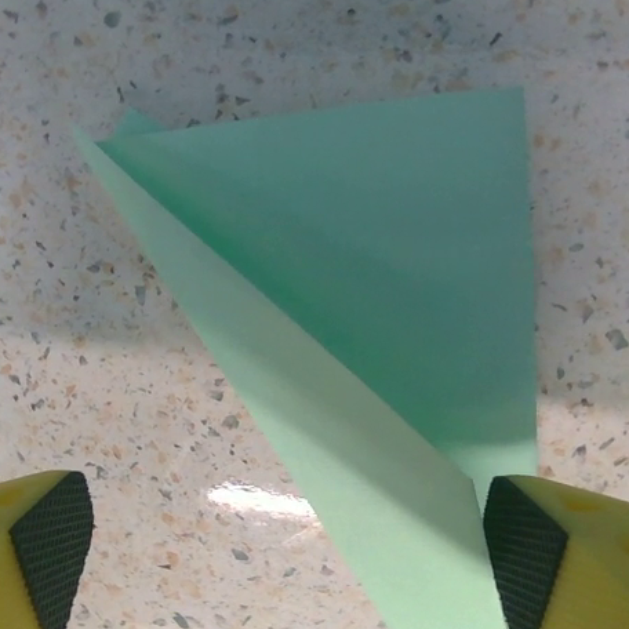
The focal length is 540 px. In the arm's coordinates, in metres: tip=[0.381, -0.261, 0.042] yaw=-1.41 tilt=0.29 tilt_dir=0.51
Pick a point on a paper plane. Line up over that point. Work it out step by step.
Paper plane: at (392, 328)
Where the gripper would land: (300, 430)
Offset right in the picture ~ 0.019 m
Offset up in the picture ~ 0.024 m
Picture right, in the arm's axes = (cos(yaw), sin(yaw)) = (cos(-1.41), sin(-1.41)) = (0.160, -0.987)
Picture up, in the arm's axes = (-sin(yaw), cos(yaw)) = (0.987, 0.160)
Move = offset right * picture right + offset up * picture up = 0.019 * (0.160, -0.987) + 0.024 * (0.987, 0.160) = (0.027, -0.015) m
New position = tip + move = (0.381, -0.261) + (0.027, -0.015) = (0.408, -0.276) m
Length of the move = sqrt(0.027**2 + (-0.015)**2) = 0.031 m
Lined up before moving (within 0.02 m)? 0.031 >= 0.02, so no
